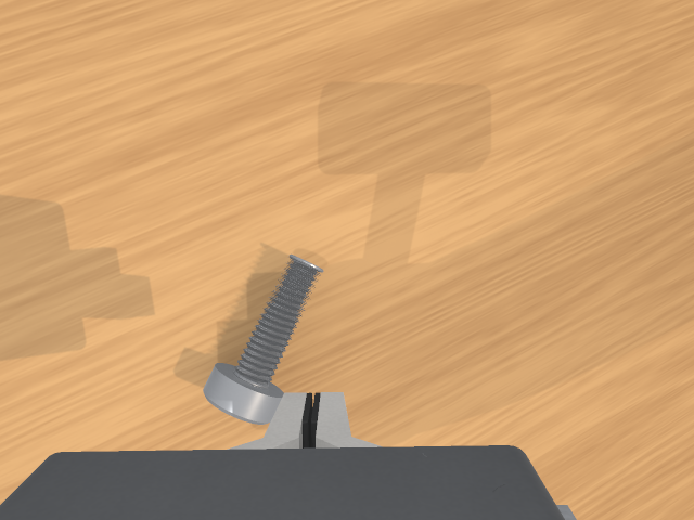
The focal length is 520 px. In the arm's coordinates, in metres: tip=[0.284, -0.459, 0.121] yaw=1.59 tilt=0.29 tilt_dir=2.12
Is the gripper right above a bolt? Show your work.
Bolt: pixel (262, 352)
Where the gripper would land: (274, 348)
Error right in the picture ~ -0.008 m
Error up in the picture ~ 0.003 m
Picture right, in the arm's axes = (cos(yaw), sin(yaw)) = (cos(1.59), sin(1.59)) = (-0.019, 1.000)
Picture up, in the arm's axes = (-sin(yaw), cos(yaw)) = (-1.000, -0.019)
Move = error right * picture right + error up * picture up = -0.008 * (-0.019, 1.000) + 0.003 * (-1.000, -0.019) = (-0.003, -0.008) m
New position = tip + move = (0.284, -0.459) + (-0.003, -0.008) = (0.281, -0.467) m
Length of the move = sqrt((-0.003)**2 + (-0.008)**2) = 0.009 m
Lined up (within 0.02 m)? 0.009 < 0.02, so yes
